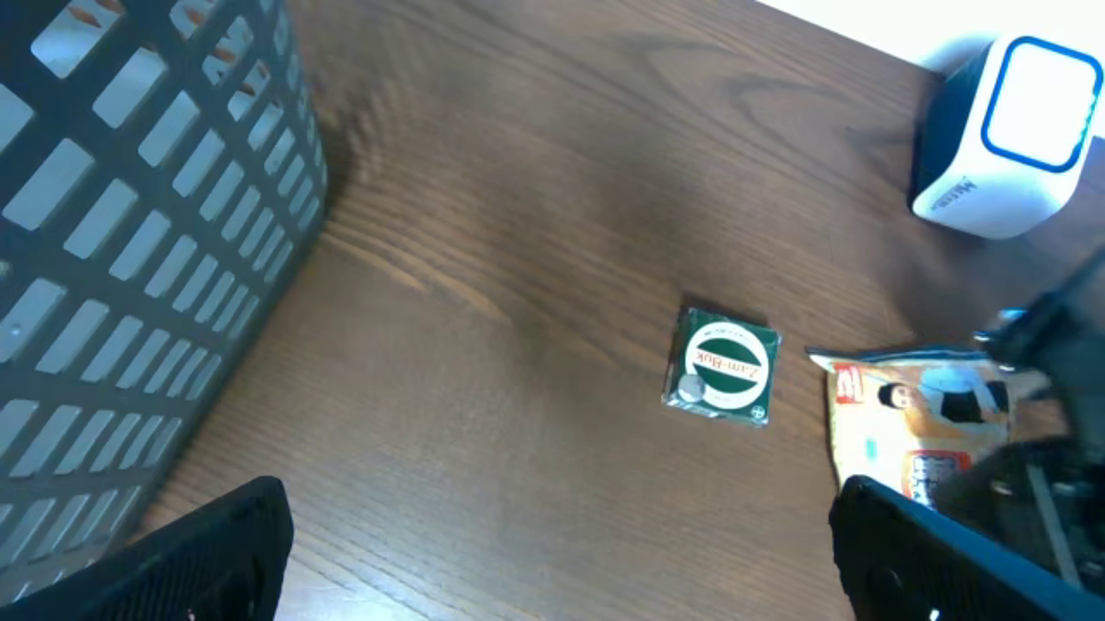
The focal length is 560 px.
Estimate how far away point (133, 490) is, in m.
0.27
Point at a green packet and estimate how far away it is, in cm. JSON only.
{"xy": [722, 347], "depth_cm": 35.9}
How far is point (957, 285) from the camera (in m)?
0.42
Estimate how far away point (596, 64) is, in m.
0.45
